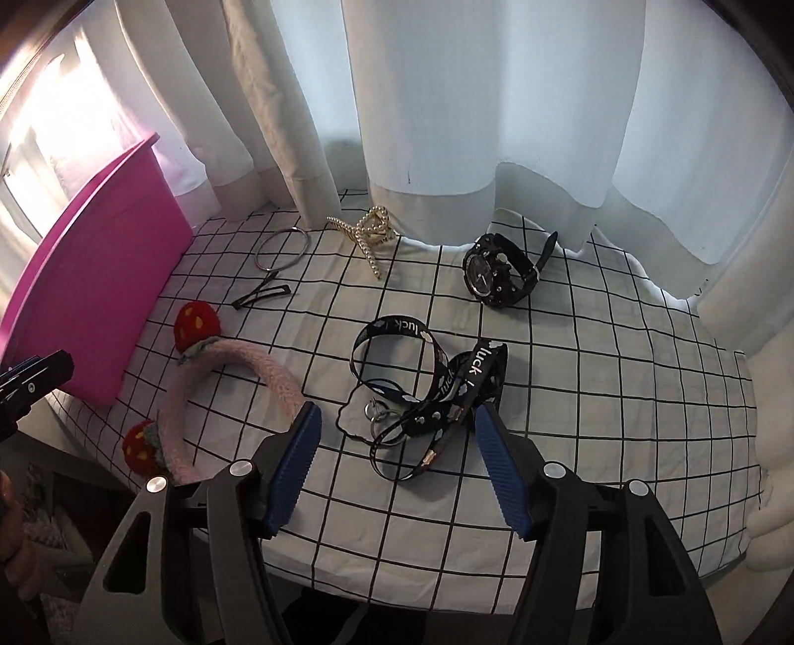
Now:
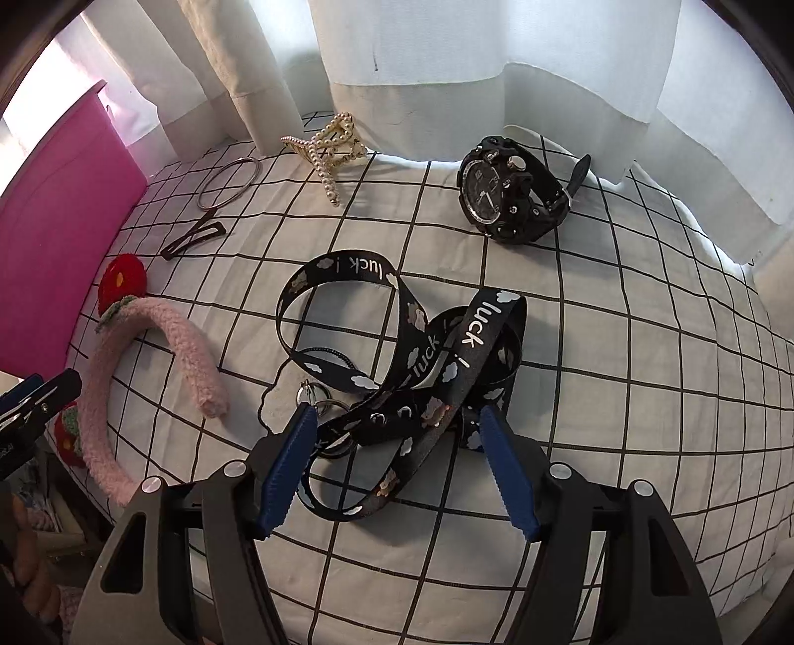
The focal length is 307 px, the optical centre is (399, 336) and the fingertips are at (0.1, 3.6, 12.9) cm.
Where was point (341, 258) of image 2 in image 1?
[390, 320]
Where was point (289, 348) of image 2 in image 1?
[359, 379]
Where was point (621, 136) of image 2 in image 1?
[580, 217]
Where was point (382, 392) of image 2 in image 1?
[423, 404]
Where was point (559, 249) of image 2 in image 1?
[531, 308]
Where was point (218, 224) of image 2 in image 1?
[285, 286]
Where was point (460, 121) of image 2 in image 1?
[464, 219]
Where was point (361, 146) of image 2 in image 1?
[392, 231]
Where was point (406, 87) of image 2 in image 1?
[429, 196]
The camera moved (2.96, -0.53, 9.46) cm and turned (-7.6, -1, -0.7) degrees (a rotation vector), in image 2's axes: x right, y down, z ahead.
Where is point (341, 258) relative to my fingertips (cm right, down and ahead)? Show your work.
In image 1: (390, 320)
Lens distortion: small
With the camera's turn undone = (390, 320) rotated by (7.6, 1, 0.7) degrees = (396, 279)
Disparity in x = 396 − 341 = 55 px
Pixels from centre = 396 − 399 = -3 px
Depth = (focal length × move right − pixels from centre × move ahead) / disparity = (307 × 2.96 − (-3) × 9.46) / 55 = (908.72 − (-28.38)) / 55 = 937.1 / 55 = 17.0 cm
Right of the camera ≈ -3.3 cm
Down from the camera ≈ -4.5 cm
Offset = (right, down, depth) − fingertips = (-3.3, -4.5, 17.0) − (0.1, 3.6, 12.9) = (-3.4, -8.1, 4.1) cm
Between the fingers? no
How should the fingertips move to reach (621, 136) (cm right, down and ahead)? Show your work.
In image 1: (580, 217)
Lens distortion: too large to triangulate
Depth ≈ 14.3 cm
Right of the camera ≈ 16.5 cm
Down from the camera ≈ -14.8 cm
Offset = (right, down, depth) − fingertips = (16.5, -14.8, 14.3) − (0.1, 3.6, 12.9) = (16.4, -18.4, 1.4) cm
Between the fingers? no
